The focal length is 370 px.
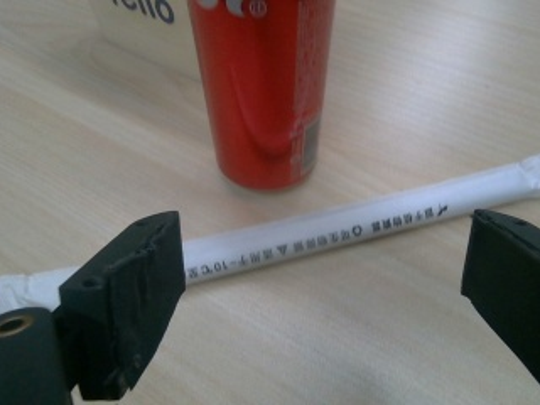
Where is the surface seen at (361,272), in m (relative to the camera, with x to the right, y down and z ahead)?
(0.043, 0.033, 0.170)

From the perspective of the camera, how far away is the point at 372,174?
206 mm

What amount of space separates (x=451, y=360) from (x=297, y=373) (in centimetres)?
6.3

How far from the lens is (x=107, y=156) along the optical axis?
216mm

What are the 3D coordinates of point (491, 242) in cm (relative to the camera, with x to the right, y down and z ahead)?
(5.1, 0.9, 8.1)

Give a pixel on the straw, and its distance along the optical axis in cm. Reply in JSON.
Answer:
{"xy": [329, 233], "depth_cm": 16.9}

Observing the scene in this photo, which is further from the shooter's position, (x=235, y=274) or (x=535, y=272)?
(x=235, y=274)

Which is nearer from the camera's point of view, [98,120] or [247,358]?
[247,358]

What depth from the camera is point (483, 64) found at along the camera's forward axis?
27.1 centimetres

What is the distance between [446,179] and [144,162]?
0.172m

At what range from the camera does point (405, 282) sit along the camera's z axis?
166mm

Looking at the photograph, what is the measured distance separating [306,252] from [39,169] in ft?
0.513

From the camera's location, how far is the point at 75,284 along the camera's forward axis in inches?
2.51

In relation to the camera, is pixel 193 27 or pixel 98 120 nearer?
pixel 193 27

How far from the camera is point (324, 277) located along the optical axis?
16.8 centimetres

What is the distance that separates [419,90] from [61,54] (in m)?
0.263

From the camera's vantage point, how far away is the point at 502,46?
288mm

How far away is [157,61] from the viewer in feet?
0.878
